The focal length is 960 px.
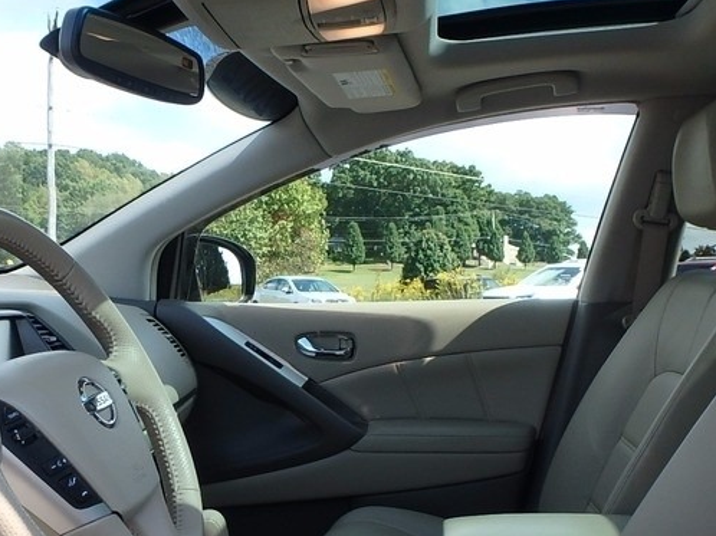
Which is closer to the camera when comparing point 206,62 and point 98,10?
point 98,10

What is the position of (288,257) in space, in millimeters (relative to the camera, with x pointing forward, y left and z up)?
(2753, 198, 24)

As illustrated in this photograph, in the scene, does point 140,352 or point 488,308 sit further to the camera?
point 488,308

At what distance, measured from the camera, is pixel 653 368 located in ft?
7.23

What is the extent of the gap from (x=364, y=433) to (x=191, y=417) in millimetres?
477

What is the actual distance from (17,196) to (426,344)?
1.26 meters

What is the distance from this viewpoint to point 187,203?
264 cm

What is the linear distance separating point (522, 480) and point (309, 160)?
1051 mm

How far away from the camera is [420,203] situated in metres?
2.69

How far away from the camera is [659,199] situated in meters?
2.62

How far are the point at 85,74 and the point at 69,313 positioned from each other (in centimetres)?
56

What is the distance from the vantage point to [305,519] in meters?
2.57

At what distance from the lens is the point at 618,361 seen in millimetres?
2364

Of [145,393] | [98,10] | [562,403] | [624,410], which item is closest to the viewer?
[145,393]

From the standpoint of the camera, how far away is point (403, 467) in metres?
2.59

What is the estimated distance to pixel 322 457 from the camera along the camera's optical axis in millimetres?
2580

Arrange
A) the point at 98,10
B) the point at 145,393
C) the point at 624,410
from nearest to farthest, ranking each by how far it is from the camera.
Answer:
the point at 145,393
the point at 98,10
the point at 624,410

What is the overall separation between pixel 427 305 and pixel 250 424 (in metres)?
0.62

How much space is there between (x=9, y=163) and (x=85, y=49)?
33 centimetres

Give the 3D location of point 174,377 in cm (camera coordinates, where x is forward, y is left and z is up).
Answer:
(241, 46, -28)

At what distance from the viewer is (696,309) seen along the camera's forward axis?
211 centimetres

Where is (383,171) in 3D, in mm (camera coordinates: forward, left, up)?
(2702, -69, 259)

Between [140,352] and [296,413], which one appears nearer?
[140,352]
